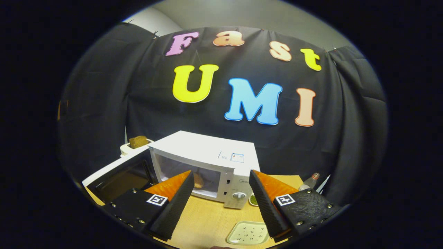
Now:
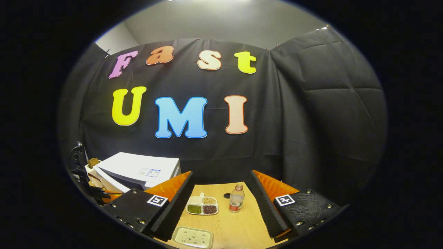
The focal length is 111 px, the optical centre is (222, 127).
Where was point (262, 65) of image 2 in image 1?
[324, 65]
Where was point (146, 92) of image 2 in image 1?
[218, 70]
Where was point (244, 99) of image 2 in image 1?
[313, 94]
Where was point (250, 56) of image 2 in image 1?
[314, 54]
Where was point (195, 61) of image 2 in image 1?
[266, 49]
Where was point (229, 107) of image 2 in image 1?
[301, 99]
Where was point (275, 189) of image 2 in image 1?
on the gripper
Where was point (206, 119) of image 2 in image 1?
[279, 107]
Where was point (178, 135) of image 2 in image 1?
[249, 118]
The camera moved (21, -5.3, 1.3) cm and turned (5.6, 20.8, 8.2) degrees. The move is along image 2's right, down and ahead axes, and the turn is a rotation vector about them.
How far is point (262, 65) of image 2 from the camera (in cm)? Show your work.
In image 1: (324, 65)
Lens distortion: too large to triangulate
Estimated depth ≈ 80.2 cm
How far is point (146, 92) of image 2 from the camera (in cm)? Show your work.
In image 1: (218, 70)
Lens distortion: too large to triangulate
Estimated depth ≈ 60.4 cm
